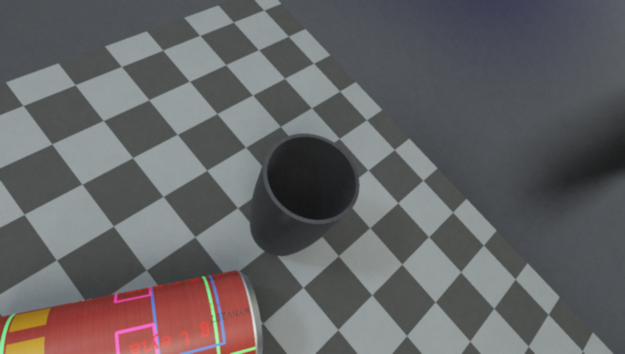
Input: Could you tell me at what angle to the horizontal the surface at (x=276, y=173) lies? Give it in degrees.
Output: 86 deg
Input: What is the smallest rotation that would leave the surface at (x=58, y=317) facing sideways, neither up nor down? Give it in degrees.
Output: 50 deg
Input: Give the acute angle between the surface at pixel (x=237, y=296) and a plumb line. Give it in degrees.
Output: 73 deg
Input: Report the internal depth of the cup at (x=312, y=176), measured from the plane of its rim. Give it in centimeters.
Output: 7.6cm
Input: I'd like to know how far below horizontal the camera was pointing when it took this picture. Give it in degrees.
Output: 58 deg
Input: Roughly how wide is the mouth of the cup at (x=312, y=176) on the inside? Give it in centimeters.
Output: 5.1cm
